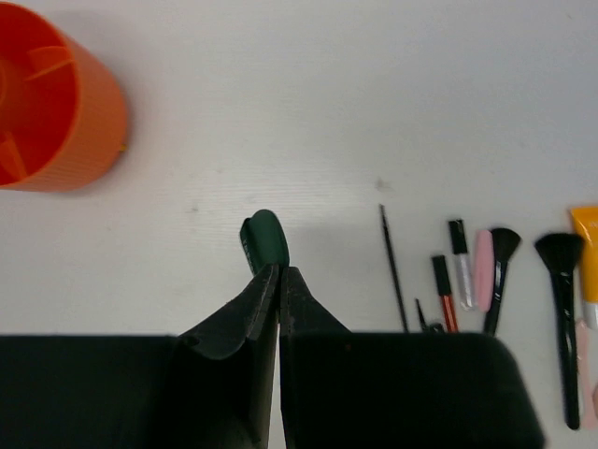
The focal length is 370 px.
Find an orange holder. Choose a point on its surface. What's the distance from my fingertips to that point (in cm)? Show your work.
Where the fingertips would meet: pixel (281, 271), depth ≈ 14.9 cm
Orange holder: pixel (51, 103), depth ≈ 32.7 cm
Forward = object depth - fingertip depth = 32.7 - 14.9 = 17.8 cm
Right of the fingertips ≈ -21.5 cm
Down from the fingertips ≈ -13.2 cm
Straight-line distance = √(forward² + right² + down²) = √(17.8² + (-21.5)² + (-13.2)²) = 30.9 cm
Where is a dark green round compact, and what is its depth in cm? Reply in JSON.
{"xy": [264, 239], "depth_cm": 15.9}
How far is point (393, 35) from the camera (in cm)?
35.5
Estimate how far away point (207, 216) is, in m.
0.374
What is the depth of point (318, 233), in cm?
36.5
